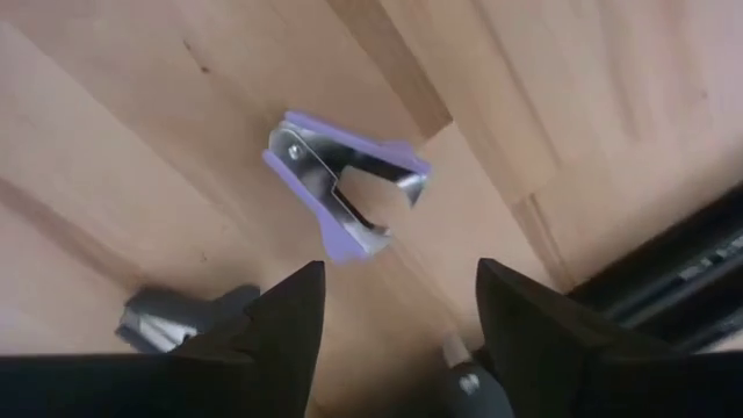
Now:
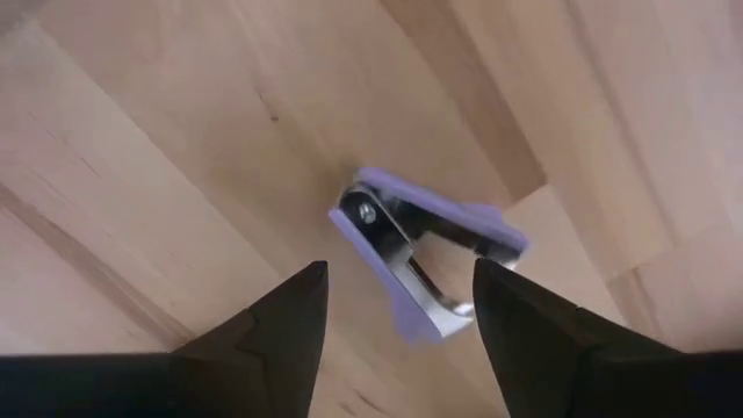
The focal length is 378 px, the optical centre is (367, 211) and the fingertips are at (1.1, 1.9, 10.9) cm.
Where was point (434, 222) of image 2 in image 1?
[354, 157]
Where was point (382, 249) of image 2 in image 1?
[310, 182]
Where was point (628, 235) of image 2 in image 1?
[524, 164]
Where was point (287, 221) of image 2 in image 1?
[224, 163]
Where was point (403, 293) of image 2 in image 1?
[331, 219]
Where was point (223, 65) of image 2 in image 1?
[152, 21]
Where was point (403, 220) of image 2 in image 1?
[326, 156]
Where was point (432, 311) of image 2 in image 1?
[359, 235]
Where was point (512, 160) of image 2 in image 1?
[420, 102]
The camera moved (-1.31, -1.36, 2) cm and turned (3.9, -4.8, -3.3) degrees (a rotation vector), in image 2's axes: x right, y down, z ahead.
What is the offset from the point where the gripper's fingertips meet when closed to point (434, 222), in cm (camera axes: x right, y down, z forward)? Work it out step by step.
Same point in image 1: (354, 157)
Lens distortion: small
With the camera's turn undone = (354, 157) rotated by (-3.9, 4.8, 3.3) degrees = (388, 183)
Disparity in x = 388 − 434 = -46 px
Pixels from centre = 388 − 367 = 21 px
Depth = (focal length × move right − pixels from centre × move ahead) ÷ disparity = (378 × (-1.31) − 21 × 2) ÷ (-46) = (-495.18 − 42) ÷ (-46) = -537.18 ÷ (-46) = 11.7 cm
Right of the camera = (x − centre x) × depth ÷ focal length = (434 − 367) × 11.7 ÷ 378 = 2.1 cm
Down from the camera = (y − centre y) × depth ÷ focal length = (222 − 211) × 11.7 ÷ 378 = 0.3 cm
Offset = (right, down, depth) − fingertips = (2.1, 0.3, 11.7) − (1.1, 1.9, 10.9) = (1.0, -1.6, 0.8) cm
Would the fingertips close on that exact spot? maybe
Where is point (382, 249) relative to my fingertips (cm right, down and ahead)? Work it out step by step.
Same point in image 1: (310, 182)
Lens distortion: small
With the camera's turn undone = (310, 182) rotated by (-3.9, 4.8, 3.3) degrees = (343, 206)
Disparity in y = 206 − 249 = -43 px
Pixels from centre = 206 − 211 = -5 px
Depth = (focal length × move down − pixels from centre × move ahead) ÷ disparity = (378 × (-1.36) − (-5) × 2) ÷ (-43) = (-514.08 − (-10)) ÷ (-43) = -504.08 ÷ (-43) = 11.7 cm
Right of the camera = (x − centre x) × depth ÷ focal length = (382 − 367) × 11.7 ÷ 378 = 0.5 cm
Down from the camera = (y − centre y) × depth ÷ focal length = (249 − 211) × 11.7 ÷ 378 = 1.2 cm
Offset = (right, down, depth) − fingertips = (0.5, 1.2, 11.7) − (1.1, 1.9, 10.9) = (-0.6, -0.7, 0.8) cm
Would the fingertips close on that exact spot? maybe
